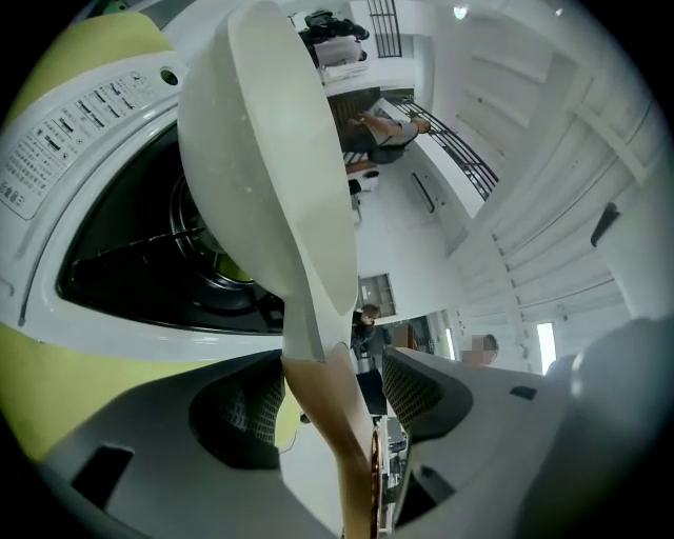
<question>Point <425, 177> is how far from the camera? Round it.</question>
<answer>Roughly 3.1 metres</answer>
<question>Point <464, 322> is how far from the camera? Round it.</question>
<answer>Roughly 2.9 metres</answer>
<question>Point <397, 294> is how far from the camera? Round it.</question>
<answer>Roughly 3.1 metres</answer>
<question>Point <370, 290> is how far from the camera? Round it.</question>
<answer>Roughly 3.1 metres</answer>
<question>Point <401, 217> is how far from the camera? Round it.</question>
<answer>Roughly 3.5 metres</answer>
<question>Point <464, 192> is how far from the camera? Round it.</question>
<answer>Roughly 2.0 metres</answer>
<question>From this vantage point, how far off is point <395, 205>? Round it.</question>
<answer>Roughly 3.6 metres</answer>
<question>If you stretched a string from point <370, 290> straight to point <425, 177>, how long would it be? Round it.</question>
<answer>Roughly 2.9 metres</answer>
